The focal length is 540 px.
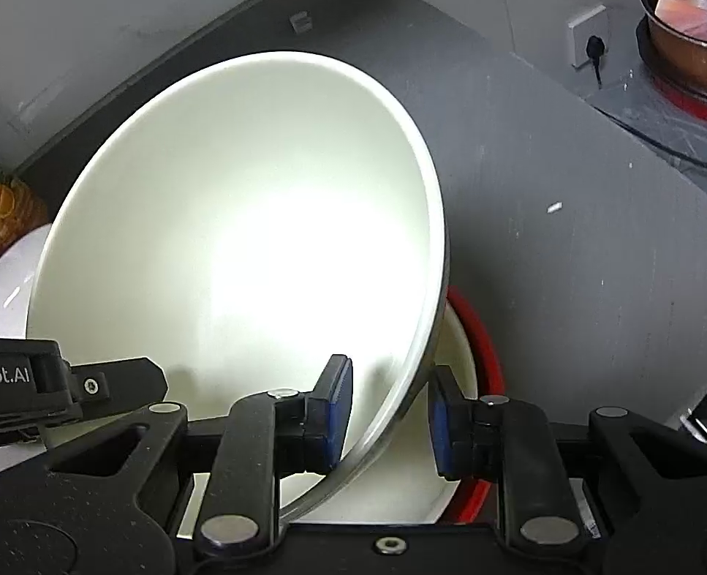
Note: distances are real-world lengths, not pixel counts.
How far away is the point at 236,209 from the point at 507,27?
61.3 cm

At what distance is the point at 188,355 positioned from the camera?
19.6 cm

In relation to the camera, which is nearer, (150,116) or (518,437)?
(518,437)

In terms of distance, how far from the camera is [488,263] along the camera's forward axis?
301mm

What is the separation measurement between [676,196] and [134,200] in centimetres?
28.7

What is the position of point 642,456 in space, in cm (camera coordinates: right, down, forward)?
(4.2, 2.6, 6.9)

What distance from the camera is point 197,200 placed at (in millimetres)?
186

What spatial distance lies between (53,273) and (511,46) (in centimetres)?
68.6

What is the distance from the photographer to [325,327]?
18.0cm

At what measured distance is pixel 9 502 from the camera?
0.057 m

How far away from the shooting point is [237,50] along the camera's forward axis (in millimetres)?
495

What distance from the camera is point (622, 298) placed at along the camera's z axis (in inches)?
10.33

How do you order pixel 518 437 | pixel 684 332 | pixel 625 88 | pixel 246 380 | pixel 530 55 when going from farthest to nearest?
pixel 530 55
pixel 625 88
pixel 684 332
pixel 246 380
pixel 518 437

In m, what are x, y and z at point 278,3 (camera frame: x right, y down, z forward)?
(-0.078, -0.277, 0.478)

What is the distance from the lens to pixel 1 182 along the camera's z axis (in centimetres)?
41.3

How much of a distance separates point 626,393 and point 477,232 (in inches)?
5.07

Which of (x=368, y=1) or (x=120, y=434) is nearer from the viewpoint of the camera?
(x=120, y=434)
